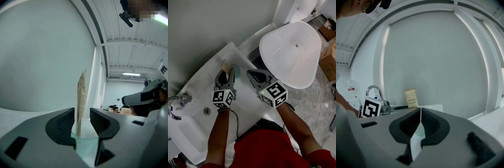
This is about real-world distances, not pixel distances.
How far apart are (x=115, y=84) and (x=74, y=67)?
4.211m

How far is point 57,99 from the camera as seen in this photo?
418 mm

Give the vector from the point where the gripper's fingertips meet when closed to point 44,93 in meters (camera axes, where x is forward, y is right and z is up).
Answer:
(0.200, -0.299, -0.015)

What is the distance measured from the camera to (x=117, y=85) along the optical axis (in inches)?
143.71

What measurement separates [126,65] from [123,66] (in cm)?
21.6

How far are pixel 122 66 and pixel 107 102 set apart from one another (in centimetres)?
286.4

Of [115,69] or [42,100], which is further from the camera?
[115,69]

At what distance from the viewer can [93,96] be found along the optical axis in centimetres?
103.7

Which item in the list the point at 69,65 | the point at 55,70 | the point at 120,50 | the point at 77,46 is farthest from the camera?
the point at 120,50

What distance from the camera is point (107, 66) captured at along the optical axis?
8.393 feet

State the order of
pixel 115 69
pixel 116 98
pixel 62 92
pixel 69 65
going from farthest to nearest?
pixel 116 98 → pixel 115 69 → pixel 69 65 → pixel 62 92

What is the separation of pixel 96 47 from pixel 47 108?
184.9 centimetres

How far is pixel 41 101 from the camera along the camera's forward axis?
286 millimetres

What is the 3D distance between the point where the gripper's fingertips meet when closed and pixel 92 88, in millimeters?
995

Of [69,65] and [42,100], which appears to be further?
[69,65]

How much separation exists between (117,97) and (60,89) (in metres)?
4.310

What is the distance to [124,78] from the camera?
3176 mm

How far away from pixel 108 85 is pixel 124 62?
2303 mm

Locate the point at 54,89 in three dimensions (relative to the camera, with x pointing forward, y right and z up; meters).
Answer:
(0.380, -0.255, -0.052)

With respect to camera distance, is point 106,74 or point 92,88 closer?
point 92,88

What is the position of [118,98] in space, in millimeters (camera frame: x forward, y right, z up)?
(3373, 2760, -1177)

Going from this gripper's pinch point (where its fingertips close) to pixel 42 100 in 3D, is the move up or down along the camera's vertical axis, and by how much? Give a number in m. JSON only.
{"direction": "down", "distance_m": 0.070}

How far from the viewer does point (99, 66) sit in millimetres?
1162

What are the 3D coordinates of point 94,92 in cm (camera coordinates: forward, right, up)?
(105.0, 23.1, -18.1)

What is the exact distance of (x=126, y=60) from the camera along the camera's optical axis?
75.80 inches

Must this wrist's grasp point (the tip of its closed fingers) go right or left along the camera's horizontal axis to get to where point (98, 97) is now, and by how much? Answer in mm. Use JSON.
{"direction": "right", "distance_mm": 566}

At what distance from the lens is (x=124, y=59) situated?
1887mm
